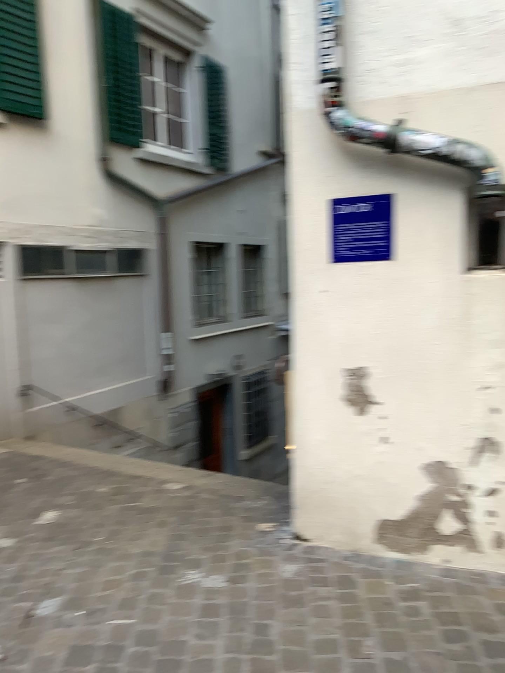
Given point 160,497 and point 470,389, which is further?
point 160,497

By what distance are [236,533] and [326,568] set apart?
1.71ft

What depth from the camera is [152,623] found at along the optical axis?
6.79 ft

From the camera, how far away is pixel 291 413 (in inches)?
106

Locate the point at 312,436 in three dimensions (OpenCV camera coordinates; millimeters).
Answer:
(287, 500, 2619)

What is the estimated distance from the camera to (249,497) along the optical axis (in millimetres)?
3273

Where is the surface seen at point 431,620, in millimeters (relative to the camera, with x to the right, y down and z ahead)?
(660, 1069, 2062)

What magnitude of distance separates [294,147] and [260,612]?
76.0 inches

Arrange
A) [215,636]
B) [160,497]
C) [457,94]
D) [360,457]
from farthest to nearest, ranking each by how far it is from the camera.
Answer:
[160,497], [360,457], [457,94], [215,636]

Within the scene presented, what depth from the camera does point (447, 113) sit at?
7.48ft

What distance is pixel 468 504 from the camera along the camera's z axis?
7.80 feet

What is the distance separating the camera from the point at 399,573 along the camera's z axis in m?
2.38

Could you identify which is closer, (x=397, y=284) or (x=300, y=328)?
(x=397, y=284)

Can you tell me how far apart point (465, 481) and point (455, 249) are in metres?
0.97

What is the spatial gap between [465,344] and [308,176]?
1.00 metres

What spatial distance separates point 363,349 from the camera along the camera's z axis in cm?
250

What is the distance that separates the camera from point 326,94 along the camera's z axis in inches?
96.6

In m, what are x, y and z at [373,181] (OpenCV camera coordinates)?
(0.52, -0.63, 2.41)

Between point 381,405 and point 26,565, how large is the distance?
172cm

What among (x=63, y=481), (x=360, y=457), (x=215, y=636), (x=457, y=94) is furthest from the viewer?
(x=63, y=481)

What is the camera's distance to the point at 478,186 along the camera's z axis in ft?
7.18

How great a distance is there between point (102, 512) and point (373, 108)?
2.44m
